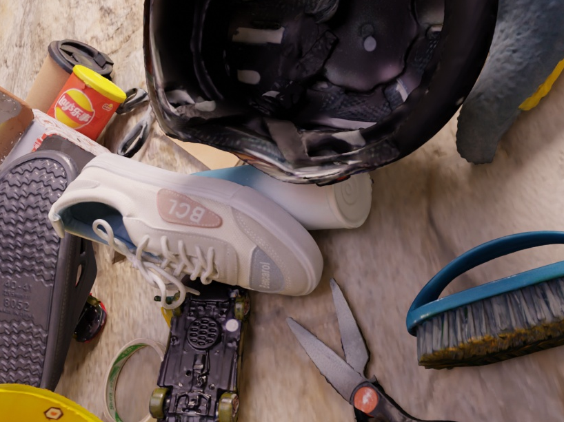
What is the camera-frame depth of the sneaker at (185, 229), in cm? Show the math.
Edge pixels: (49, 208), (322, 274)
Physical span across the view ≈ 23.3 cm
Span in the image = √((322 − 49)² + (274 − 208)²) = 281 px
Focal length ≈ 630 px
Depth = focal length × physical span / span in the image = 630 × 23.3 / 281 = 52.2 cm
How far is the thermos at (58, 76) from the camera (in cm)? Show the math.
Edge pixels: (75, 40), (45, 112)
Physical span across the view ≈ 10.6 cm
Span in the image = √((75 − 45)² + (112 − 40)²) = 78 px
Depth = focal length × physical span / span in the image = 630 × 10.6 / 78 = 85.6 cm
